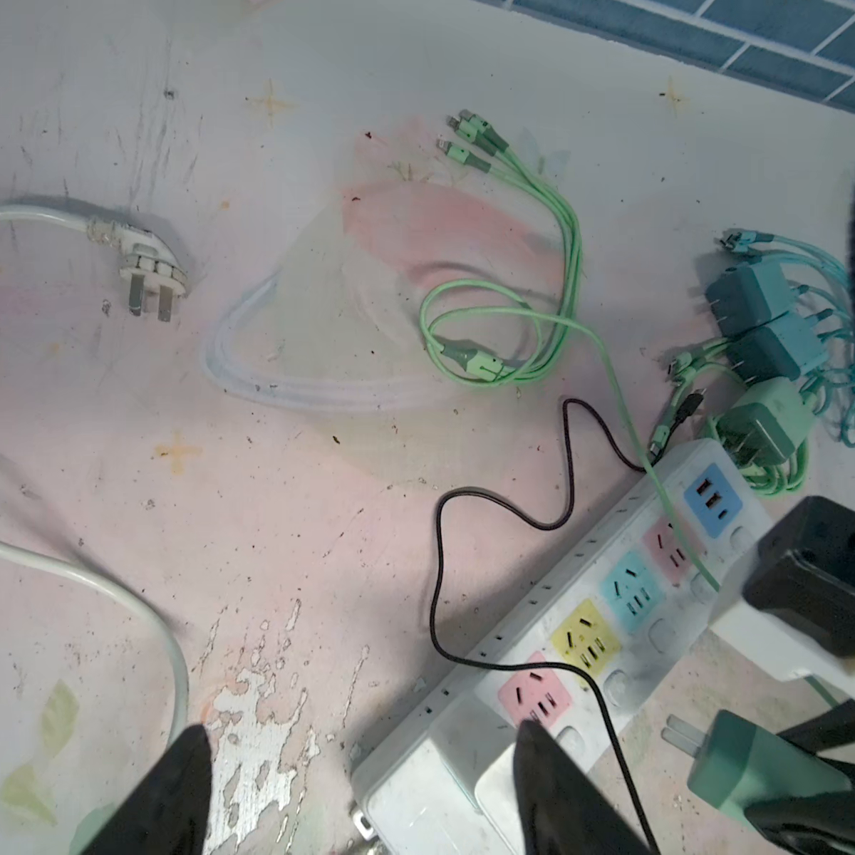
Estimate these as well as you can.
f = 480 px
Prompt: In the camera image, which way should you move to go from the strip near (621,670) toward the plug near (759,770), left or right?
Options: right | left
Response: right

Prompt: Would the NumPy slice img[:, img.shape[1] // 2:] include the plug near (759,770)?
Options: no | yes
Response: yes

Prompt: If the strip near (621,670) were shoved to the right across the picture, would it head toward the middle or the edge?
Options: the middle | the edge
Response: the edge

